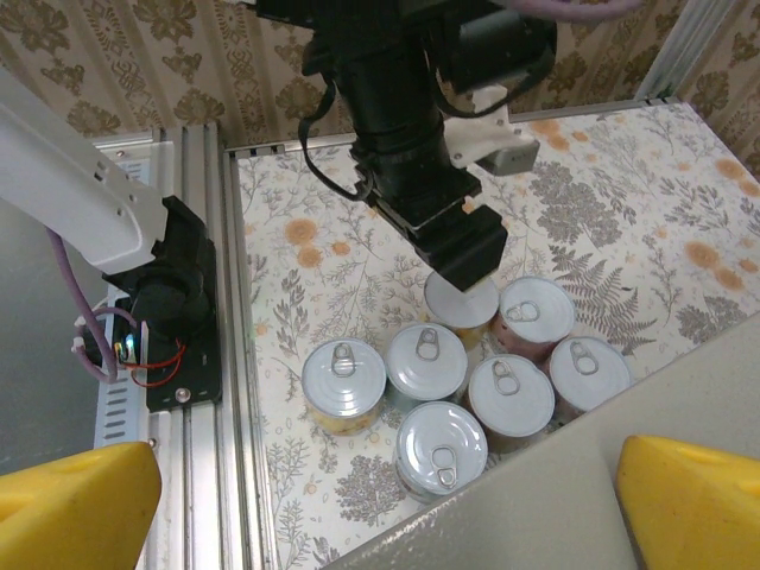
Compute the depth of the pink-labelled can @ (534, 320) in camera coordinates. 44.4cm
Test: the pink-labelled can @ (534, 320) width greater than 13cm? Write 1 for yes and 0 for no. 0
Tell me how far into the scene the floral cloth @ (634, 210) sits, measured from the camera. 60.4cm
